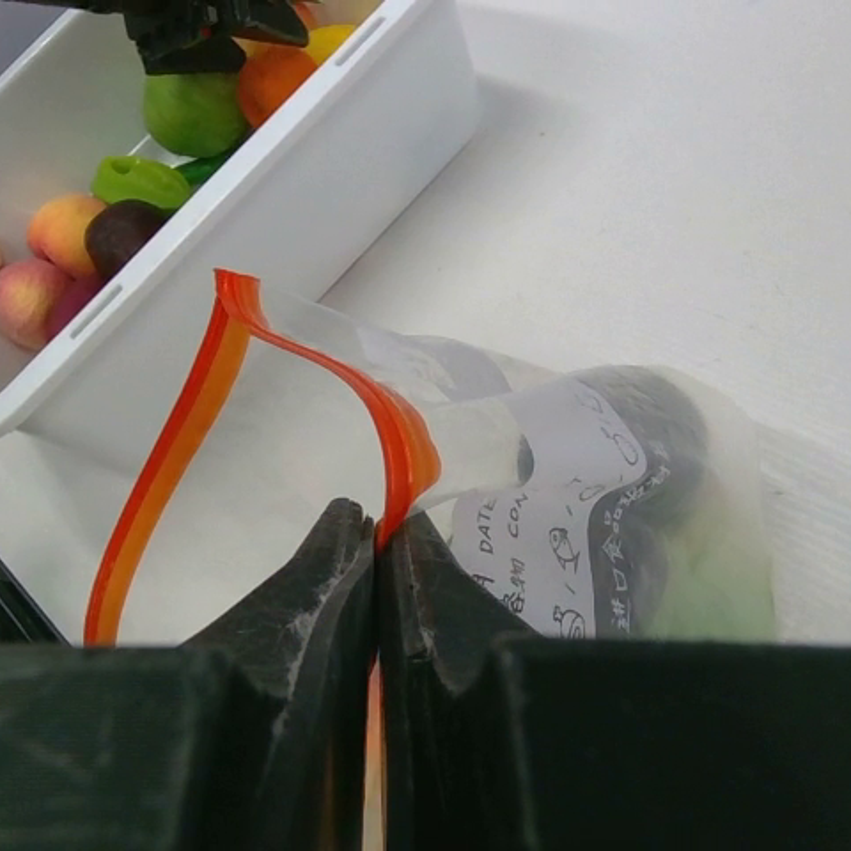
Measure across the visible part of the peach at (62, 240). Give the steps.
Real span: about 6.1 cm
Opposite edges: (58, 267), (70, 194)
Apparent span = sqrt((70 - 58)^2 + (267 - 194)^2) = 74 px
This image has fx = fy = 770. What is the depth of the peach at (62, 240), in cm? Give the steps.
Distance = focal length * real span / apparent span = 770 * 6.1 / 74 = 63.5 cm
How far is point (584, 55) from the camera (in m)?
0.549
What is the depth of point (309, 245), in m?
0.491
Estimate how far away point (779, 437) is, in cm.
38.0
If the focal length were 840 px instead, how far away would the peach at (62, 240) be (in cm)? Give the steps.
Distance = focal length * real span / apparent span = 840 * 6.1 / 74 = 69.2 cm
